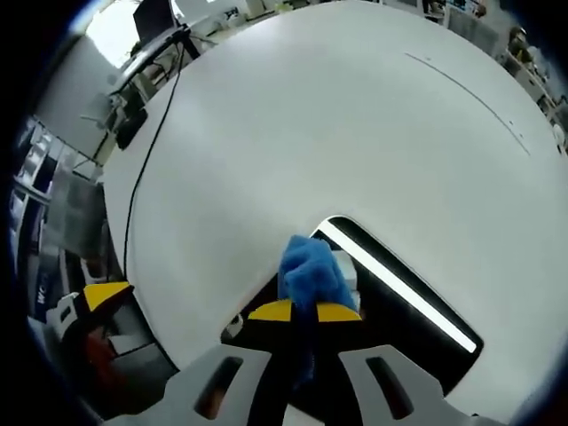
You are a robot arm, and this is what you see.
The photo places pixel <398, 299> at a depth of 11.9cm.
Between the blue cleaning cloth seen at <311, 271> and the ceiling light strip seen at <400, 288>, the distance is 8.0cm.
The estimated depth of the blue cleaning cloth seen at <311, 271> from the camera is 10.2cm.
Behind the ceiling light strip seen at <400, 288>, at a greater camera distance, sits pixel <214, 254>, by 3.8cm.
